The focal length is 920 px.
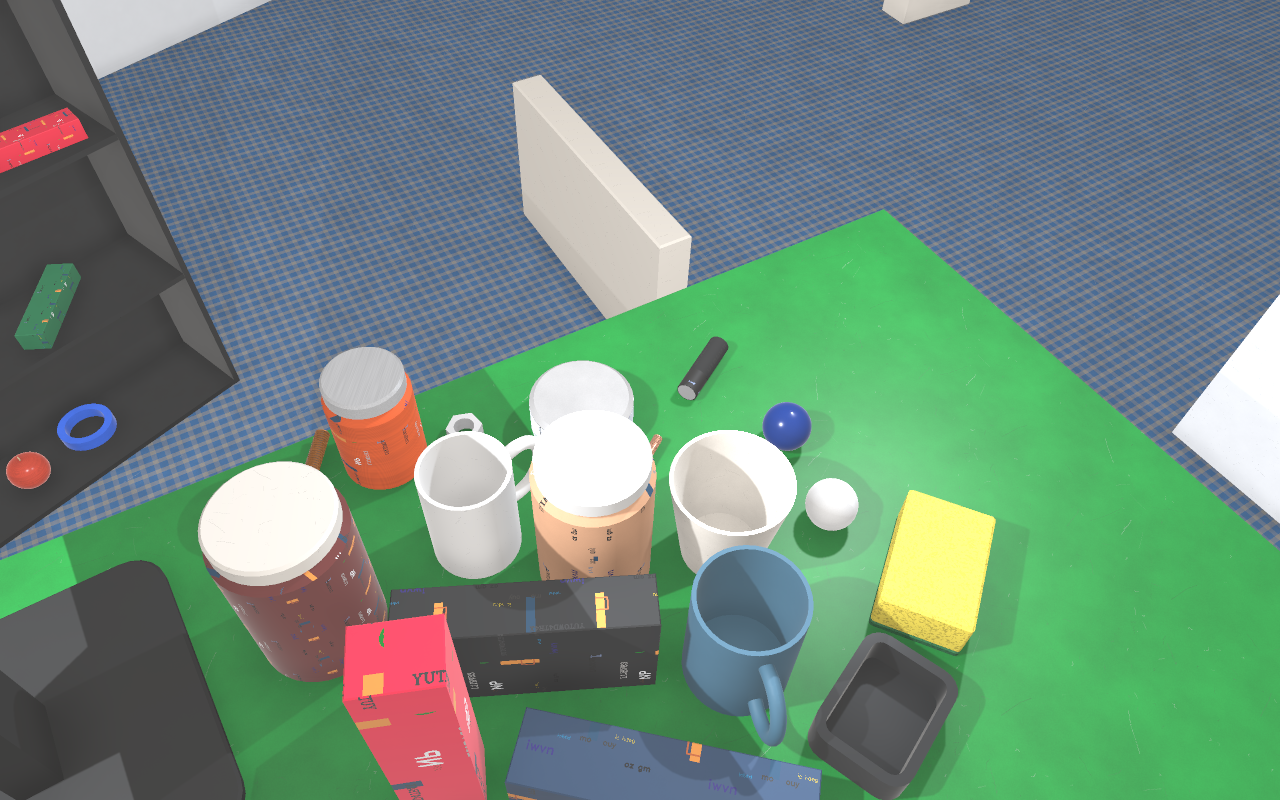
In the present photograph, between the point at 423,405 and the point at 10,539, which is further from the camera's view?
the point at 10,539

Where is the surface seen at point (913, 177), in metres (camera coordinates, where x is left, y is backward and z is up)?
(-0.760, -2.550, 0.619)

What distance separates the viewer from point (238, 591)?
20.56 inches

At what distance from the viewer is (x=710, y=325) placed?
84.6cm

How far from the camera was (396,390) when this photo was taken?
653 mm

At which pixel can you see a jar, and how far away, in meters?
[593, 497], 0.553 meters

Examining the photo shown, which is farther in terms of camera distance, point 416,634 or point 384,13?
point 384,13

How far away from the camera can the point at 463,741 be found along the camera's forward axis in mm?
482

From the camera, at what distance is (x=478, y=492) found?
69.9 centimetres

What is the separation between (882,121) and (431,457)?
2.412 meters

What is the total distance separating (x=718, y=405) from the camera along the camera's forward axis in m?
0.785

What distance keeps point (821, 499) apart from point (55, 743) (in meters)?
0.536

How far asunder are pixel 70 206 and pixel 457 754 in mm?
1644

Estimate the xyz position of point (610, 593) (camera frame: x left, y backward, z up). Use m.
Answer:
(0.018, -0.568, -0.120)

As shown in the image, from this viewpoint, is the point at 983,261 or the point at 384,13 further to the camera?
the point at 384,13

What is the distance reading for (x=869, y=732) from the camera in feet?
1.992

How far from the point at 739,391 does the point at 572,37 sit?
2.488 metres

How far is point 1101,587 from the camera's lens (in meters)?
0.684
